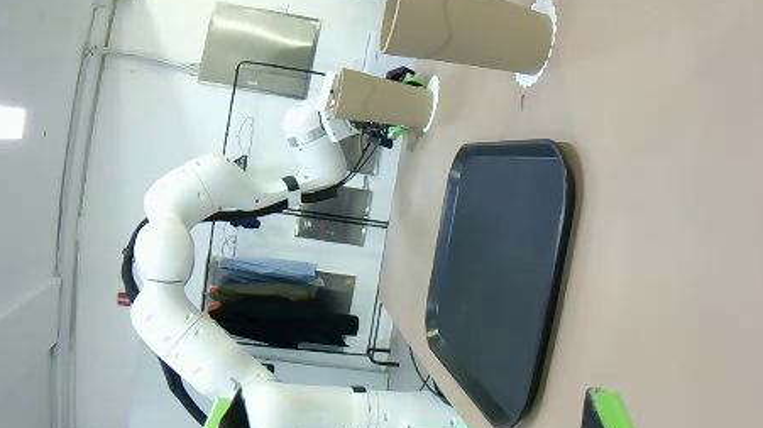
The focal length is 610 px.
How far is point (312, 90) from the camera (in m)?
4.288
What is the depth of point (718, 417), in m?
0.292
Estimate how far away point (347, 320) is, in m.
4.333
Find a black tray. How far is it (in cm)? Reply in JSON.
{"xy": [510, 279], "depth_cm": 58.7}
